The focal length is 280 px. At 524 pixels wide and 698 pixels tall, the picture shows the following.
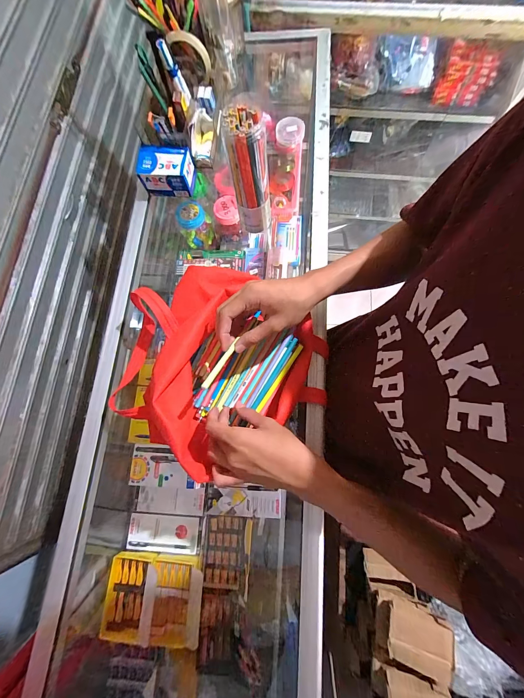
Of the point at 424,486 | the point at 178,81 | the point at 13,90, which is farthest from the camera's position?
the point at 13,90

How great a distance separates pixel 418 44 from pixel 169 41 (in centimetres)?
72.5

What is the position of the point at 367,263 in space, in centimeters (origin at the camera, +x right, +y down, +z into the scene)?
(14.4, -11.7, 37.8)

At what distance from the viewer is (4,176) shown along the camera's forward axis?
1.998 feet

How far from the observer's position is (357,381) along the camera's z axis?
368mm

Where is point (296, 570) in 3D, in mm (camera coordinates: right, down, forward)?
(124, 784, 982)

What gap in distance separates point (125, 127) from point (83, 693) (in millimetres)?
1497

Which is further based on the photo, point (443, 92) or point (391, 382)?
point (443, 92)

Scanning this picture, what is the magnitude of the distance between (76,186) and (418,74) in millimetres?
1061

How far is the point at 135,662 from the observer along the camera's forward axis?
528 mm

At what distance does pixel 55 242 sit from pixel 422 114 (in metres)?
1.156

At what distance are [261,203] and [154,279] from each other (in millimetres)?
390

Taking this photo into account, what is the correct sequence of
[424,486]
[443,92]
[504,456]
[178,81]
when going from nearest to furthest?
[504,456]
[424,486]
[178,81]
[443,92]

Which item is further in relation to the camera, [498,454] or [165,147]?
[165,147]

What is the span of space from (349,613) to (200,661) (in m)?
0.341

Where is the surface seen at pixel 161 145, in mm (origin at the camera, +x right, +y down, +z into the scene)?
(-182, -369, 502)

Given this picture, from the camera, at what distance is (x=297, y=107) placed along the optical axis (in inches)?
34.01

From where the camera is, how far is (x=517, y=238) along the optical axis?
0.190 metres

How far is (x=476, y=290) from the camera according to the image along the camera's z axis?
0.697 feet

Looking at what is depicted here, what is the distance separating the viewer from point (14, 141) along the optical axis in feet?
2.060

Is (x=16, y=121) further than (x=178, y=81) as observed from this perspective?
Yes

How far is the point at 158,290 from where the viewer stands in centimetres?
71.8

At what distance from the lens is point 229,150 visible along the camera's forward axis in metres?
0.362
